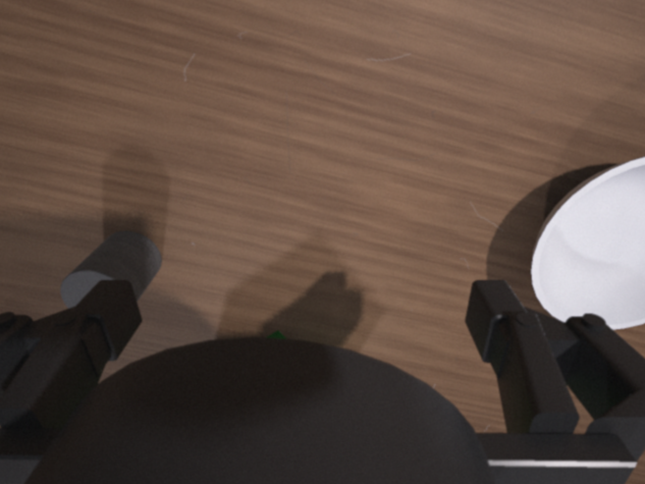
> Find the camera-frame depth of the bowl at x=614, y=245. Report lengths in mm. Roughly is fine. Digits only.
184
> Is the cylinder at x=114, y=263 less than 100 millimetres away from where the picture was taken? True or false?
false
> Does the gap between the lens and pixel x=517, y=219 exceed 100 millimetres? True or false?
true
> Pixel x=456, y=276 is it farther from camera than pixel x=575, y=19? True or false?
true
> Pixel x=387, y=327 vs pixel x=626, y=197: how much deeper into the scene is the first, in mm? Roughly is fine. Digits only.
43
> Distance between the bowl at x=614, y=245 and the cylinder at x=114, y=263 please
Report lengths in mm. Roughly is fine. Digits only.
229
